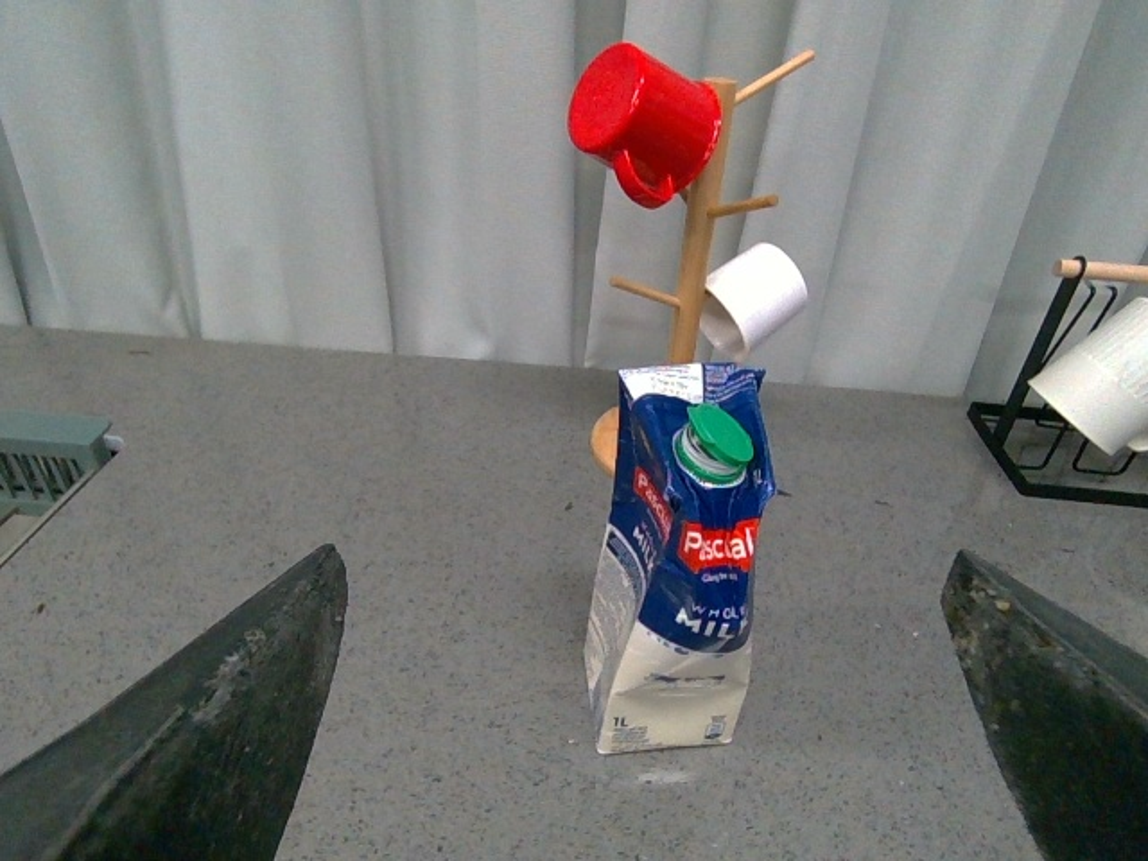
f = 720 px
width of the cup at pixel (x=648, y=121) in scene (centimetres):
9.4
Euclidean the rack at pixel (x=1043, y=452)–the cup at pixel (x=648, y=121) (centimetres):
48.2
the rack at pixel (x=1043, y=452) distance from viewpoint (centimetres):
63.9
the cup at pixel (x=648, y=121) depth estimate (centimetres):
41.4
